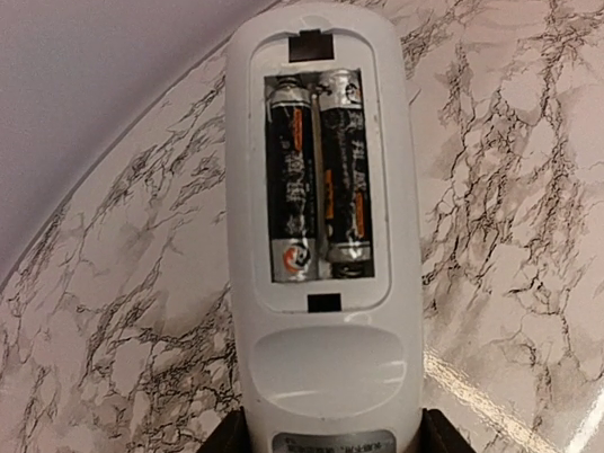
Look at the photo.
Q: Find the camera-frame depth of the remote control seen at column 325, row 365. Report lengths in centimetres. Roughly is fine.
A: 7 centimetres
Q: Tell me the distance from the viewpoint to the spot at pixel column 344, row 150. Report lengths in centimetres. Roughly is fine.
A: 8 centimetres
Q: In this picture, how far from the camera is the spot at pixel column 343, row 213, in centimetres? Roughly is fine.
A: 8 centimetres
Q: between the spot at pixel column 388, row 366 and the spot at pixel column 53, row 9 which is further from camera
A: The spot at pixel column 53, row 9
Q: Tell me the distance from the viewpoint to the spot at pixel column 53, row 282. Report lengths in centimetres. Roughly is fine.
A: 38 centimetres
